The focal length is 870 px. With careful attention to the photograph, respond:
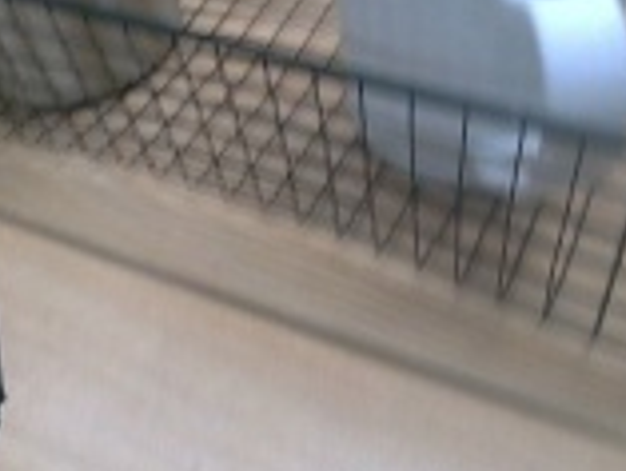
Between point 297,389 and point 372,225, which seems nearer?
point 297,389

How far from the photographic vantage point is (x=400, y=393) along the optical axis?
231 mm

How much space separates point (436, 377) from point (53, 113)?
175 mm

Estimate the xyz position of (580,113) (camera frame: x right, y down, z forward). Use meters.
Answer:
(0.057, -0.026, 0.186)

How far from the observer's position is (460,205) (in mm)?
268

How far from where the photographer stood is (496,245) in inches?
10.19

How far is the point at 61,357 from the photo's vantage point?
250 millimetres

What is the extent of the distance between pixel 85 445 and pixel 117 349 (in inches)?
1.18

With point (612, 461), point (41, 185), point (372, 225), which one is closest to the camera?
point (612, 461)

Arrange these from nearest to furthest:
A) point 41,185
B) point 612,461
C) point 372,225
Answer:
point 612,461 → point 372,225 → point 41,185

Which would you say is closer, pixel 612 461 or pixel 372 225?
pixel 612 461

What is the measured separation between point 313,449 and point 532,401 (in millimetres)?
58

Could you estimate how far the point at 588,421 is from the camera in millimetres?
221

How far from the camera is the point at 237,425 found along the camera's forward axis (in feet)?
0.756

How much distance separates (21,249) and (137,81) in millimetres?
83

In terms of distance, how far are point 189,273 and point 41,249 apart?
0.168 feet

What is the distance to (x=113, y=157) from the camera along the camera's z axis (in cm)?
30.1

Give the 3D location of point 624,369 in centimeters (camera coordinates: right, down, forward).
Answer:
(8.1, 3.5, 22.9)

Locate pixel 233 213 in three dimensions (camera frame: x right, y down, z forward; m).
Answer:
(-0.026, -0.007, 0.278)

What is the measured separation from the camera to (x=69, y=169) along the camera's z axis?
29.9 centimetres

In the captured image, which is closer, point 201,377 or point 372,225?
point 201,377

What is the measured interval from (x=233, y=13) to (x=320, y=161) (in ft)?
0.309

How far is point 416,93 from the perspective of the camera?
0.191 metres
